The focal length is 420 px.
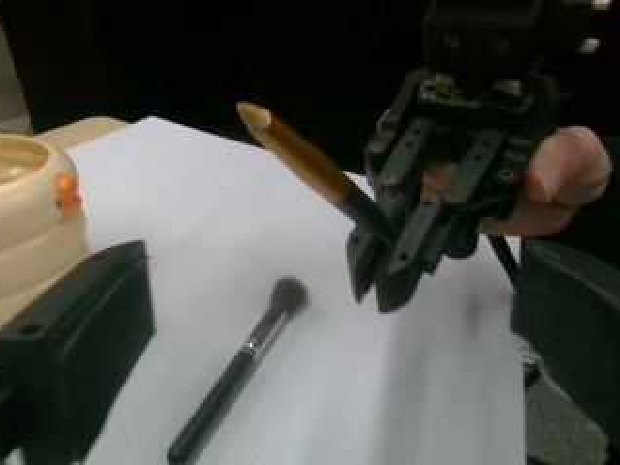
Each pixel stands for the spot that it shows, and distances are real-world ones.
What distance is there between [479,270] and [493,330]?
0.249 ft

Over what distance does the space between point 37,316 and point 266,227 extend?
333mm

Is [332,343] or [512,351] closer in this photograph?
[332,343]

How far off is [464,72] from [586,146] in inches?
2.60

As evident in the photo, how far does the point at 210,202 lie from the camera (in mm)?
416

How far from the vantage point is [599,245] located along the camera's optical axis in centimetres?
26.9

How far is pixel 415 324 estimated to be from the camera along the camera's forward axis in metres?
0.315

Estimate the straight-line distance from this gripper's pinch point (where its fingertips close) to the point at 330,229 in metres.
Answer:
0.293

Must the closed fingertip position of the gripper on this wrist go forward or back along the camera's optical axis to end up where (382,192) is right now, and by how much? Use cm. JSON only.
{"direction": "forward", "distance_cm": 5.6}

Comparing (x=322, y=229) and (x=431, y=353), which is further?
(x=322, y=229)

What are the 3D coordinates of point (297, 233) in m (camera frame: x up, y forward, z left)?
(-0.001, 0.392, 0.012)

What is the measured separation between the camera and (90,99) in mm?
1312

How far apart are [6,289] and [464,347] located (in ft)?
0.970

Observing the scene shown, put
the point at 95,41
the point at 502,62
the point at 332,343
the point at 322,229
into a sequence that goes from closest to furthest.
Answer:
the point at 502,62 < the point at 332,343 < the point at 322,229 < the point at 95,41

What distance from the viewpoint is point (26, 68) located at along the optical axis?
1.182 m

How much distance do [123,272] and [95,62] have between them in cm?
143.7

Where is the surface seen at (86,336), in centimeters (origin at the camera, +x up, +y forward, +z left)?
(-1.6, 6.4, 3.5)

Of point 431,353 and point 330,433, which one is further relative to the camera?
point 431,353

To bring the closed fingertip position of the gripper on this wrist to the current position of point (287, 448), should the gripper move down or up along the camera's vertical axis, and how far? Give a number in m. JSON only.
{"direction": "down", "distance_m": 0.107}

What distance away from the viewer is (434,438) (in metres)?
0.240

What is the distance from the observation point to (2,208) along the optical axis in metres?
0.209

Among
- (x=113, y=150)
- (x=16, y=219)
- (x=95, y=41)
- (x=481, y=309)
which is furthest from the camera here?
(x=95, y=41)

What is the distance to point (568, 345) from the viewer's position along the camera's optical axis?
7.8cm

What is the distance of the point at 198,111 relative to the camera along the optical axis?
117.2 centimetres

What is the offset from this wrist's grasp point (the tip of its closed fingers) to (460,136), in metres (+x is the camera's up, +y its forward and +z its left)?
(0.051, 0.078, -0.063)

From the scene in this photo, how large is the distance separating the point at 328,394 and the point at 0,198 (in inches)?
8.32

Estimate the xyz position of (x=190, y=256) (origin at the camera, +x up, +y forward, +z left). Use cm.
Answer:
(-2.0, 34.3, 9.9)
